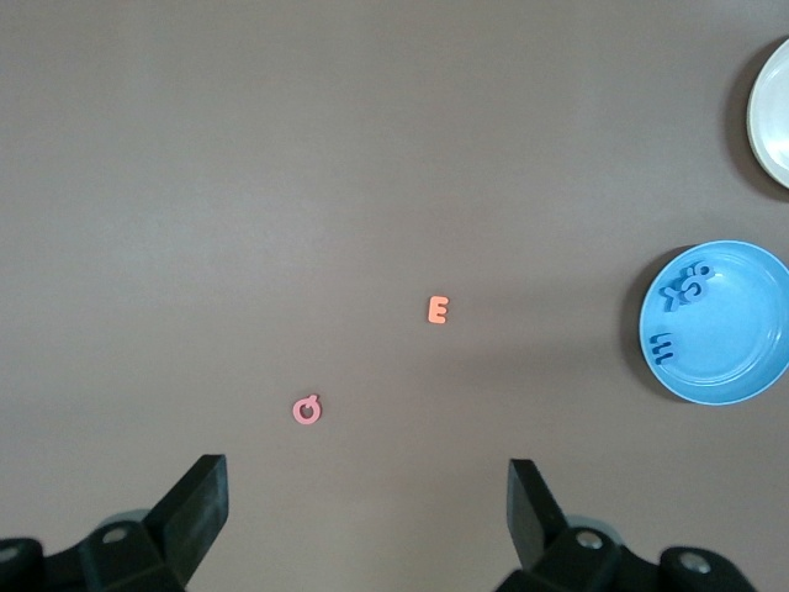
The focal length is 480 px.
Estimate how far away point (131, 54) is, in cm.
54.5
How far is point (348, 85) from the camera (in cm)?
55.3
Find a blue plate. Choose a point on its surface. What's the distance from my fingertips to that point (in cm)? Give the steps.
Where the fingertips would meet: pixel (368, 482), depth ~ 16.4 cm
Blue plate: pixel (713, 326), depth ~ 58.2 cm
Forward = object depth - fingertip depth = 58.2 - 16.4 = 41.8 cm
Right of the fingertips ~ 39.7 cm
Down from the fingertips ~ -3.2 cm
Total distance = sqrt(forward**2 + right**2 + down**2) = sqrt(41.8**2 + 39.7**2 + (-3.2)**2) = 57.7 cm
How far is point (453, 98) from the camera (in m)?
0.557
